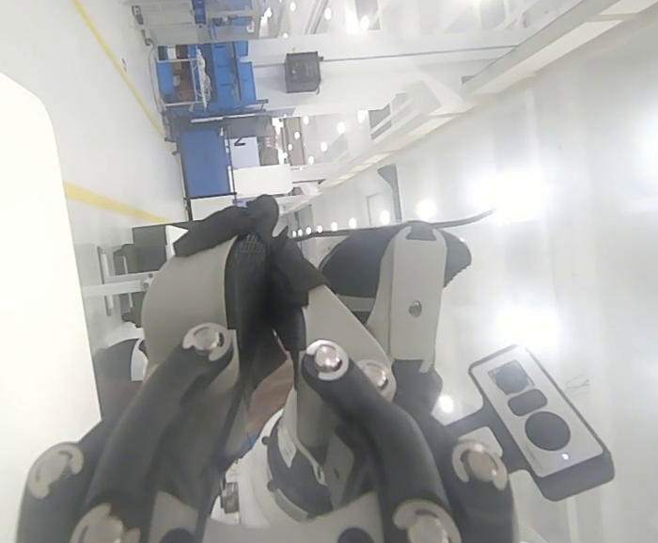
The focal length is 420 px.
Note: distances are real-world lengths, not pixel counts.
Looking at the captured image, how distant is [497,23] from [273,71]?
4096 millimetres

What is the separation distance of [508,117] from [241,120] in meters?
4.893

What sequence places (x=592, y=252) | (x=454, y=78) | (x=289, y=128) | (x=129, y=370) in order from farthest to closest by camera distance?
1. (x=289, y=128)
2. (x=454, y=78)
3. (x=592, y=252)
4. (x=129, y=370)

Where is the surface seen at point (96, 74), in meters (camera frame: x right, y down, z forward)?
(-1.893, -1.594, 3.096)

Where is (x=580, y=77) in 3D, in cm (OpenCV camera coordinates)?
(377.7, -300.2, 683.4)

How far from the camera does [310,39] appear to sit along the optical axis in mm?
7003

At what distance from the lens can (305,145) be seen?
31.306 feet

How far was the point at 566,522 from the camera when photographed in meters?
8.284

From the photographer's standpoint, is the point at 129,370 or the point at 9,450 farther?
the point at 129,370

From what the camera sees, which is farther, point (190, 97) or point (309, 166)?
point (309, 166)

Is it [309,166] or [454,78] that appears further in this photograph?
[309,166]

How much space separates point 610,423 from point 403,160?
20.822ft

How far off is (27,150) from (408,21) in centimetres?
944.5

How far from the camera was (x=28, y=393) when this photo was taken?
468 mm

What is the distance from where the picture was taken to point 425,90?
8.190 metres

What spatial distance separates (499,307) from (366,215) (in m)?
3.440

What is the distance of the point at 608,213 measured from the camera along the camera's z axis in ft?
22.612

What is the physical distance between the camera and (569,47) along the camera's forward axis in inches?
260.11

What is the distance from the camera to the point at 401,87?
26.397 feet

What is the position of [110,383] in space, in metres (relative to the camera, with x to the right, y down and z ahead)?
(-1.267, 0.636, 2.292)

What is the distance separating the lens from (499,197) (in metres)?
8.296

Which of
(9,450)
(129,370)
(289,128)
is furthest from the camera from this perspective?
(289,128)

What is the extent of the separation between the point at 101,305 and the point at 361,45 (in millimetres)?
6562
